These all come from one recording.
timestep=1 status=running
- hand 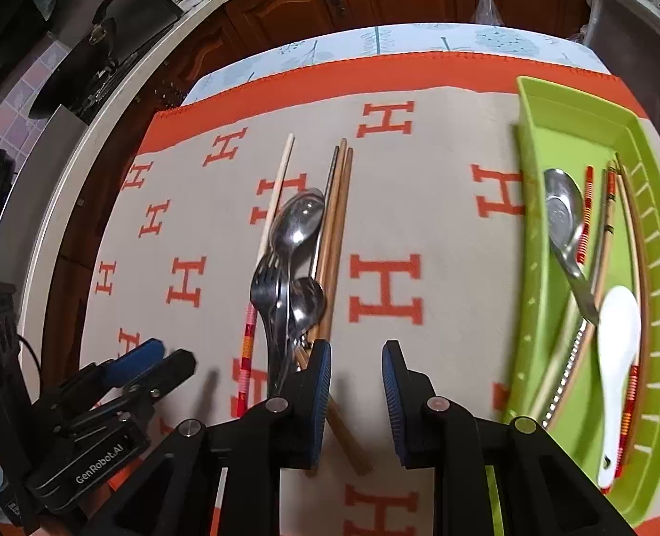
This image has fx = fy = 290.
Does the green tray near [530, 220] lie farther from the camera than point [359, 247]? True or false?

false

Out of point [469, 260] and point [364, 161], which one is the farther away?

point [364, 161]

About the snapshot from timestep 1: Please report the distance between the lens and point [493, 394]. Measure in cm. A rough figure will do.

14 cm

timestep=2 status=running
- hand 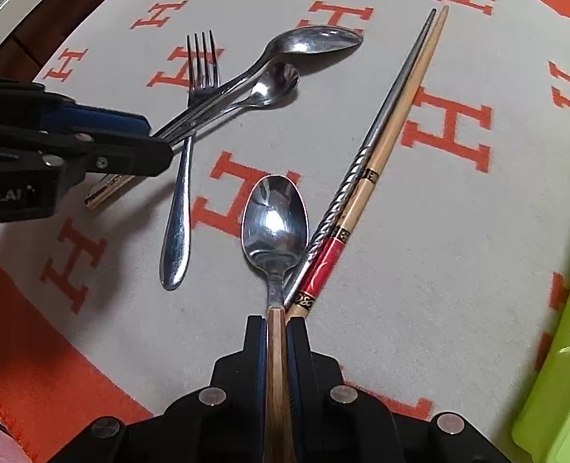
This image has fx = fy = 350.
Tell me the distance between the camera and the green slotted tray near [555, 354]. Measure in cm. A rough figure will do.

11 cm

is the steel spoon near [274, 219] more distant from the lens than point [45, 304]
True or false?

false

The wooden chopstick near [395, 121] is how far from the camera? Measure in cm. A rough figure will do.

17 cm

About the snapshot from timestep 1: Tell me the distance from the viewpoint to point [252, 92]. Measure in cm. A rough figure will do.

31 cm

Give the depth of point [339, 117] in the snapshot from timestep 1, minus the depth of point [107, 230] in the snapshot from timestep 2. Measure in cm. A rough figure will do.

6 cm

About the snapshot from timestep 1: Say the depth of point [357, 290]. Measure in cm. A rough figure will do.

18 cm

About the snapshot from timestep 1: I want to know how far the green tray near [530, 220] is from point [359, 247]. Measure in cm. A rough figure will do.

11 cm

